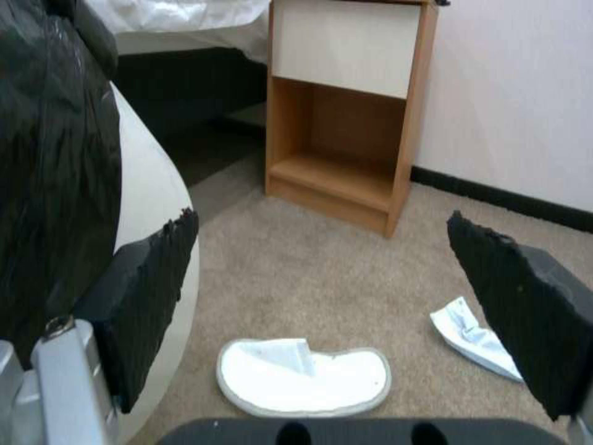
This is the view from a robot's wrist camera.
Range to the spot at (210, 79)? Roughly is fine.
About 77 centimeters.
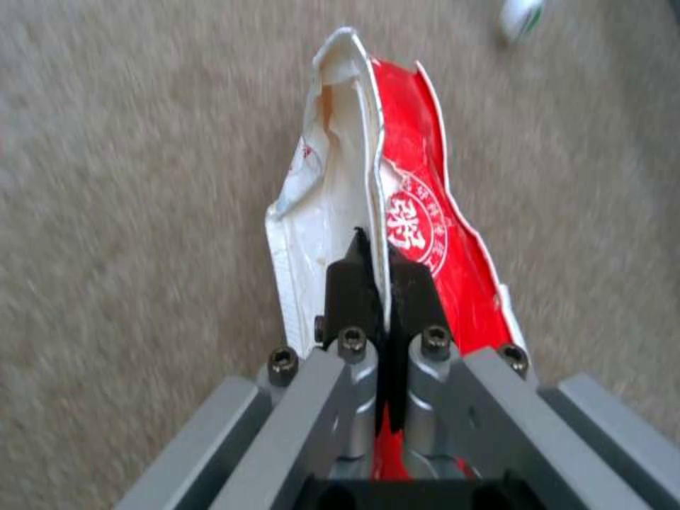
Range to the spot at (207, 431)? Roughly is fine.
About 7 centimeters.
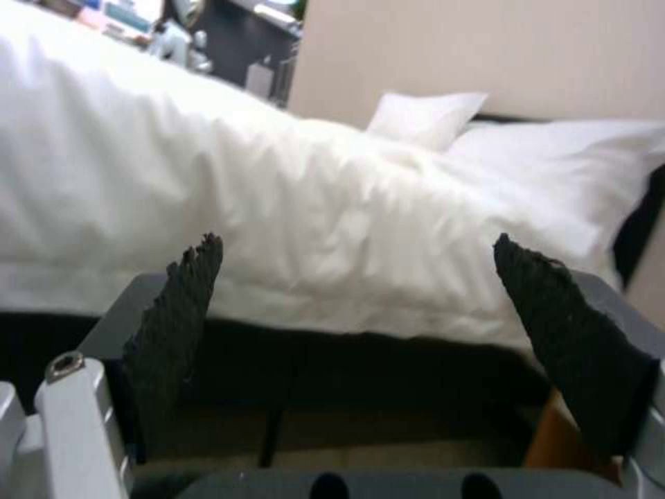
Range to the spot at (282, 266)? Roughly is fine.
About 46 centimeters.
